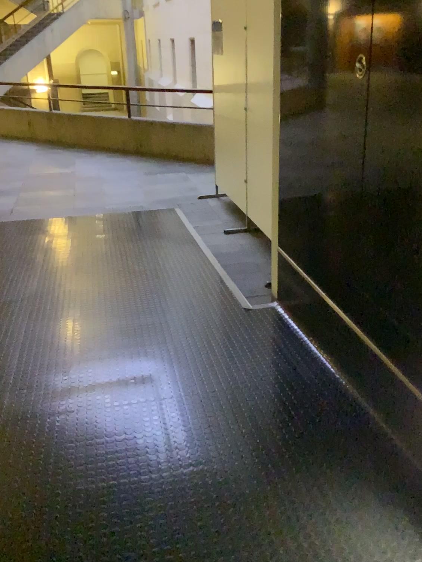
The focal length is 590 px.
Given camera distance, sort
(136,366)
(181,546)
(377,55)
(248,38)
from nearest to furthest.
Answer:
(181,546) < (377,55) < (136,366) < (248,38)

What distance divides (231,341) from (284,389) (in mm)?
525

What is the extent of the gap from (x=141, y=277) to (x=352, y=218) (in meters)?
1.90

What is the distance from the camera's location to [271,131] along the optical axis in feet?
14.3

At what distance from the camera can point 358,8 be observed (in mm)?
1968

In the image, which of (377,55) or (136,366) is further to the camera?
(136,366)

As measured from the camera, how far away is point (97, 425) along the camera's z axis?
2.25 meters

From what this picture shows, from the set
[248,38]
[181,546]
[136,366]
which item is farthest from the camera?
[248,38]

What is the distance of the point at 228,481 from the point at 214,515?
0.51ft

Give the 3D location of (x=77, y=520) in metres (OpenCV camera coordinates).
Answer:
(-0.39, 0.71, 1.79)

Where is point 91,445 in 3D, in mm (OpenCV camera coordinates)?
(-425, 583, 2139)

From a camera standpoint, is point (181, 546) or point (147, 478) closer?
point (181, 546)

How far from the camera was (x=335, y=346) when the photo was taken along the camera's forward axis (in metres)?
2.60

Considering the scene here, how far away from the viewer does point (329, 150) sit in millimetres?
2300

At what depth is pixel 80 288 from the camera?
3.64m

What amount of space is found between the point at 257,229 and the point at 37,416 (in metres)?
2.94

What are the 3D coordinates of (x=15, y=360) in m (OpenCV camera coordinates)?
(-0.91, 0.37, 2.78)

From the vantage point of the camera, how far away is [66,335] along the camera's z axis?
9.91 feet

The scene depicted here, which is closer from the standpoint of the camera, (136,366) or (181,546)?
(181,546)

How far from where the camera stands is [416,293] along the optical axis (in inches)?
73.0

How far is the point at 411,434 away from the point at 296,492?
42 cm

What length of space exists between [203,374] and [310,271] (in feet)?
2.33

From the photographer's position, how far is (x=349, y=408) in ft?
7.47
